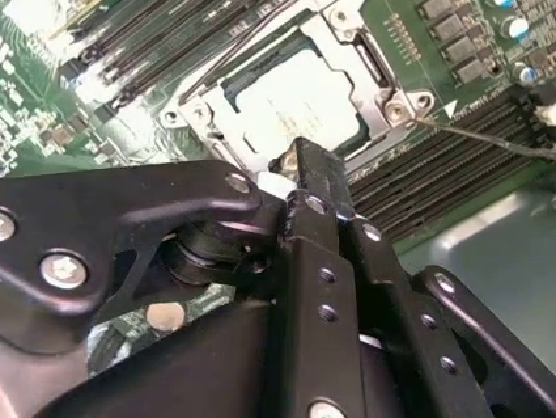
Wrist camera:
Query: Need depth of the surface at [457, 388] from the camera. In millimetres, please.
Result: The camera is 80 millimetres from the surface at [457, 388].
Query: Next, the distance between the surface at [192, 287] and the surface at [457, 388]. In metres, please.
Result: About 0.056 metres apart.
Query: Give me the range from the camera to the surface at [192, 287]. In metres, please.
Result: 0.110 metres from the camera.
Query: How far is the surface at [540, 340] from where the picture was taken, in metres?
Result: The surface at [540, 340] sits about 0.185 metres away.
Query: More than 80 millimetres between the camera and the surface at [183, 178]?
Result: yep
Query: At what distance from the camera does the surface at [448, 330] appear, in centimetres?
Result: About 9.6 centimetres.
